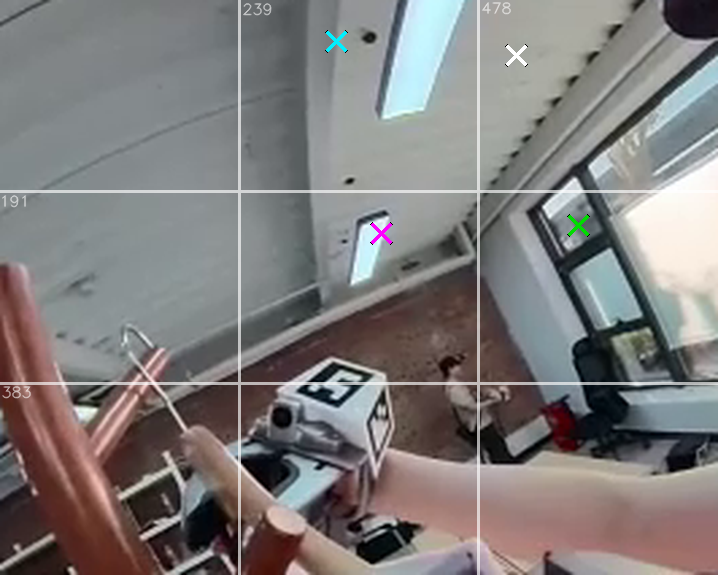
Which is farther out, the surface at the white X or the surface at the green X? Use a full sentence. Comparing how far the surface at the white X and the surface at the green X are from the camera, the farther is the surface at the green X.
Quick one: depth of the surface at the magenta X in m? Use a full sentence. The surface at the magenta X sits 2.75 m from the camera.
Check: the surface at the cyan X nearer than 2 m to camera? Yes.
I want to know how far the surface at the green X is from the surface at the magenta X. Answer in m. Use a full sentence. The actual distance between the surface at the green X and the surface at the magenta X is close to 2.00 m.
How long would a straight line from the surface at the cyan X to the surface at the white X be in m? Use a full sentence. As the crow flies, the surface at the cyan X to the surface at the white X is 1.22 m.
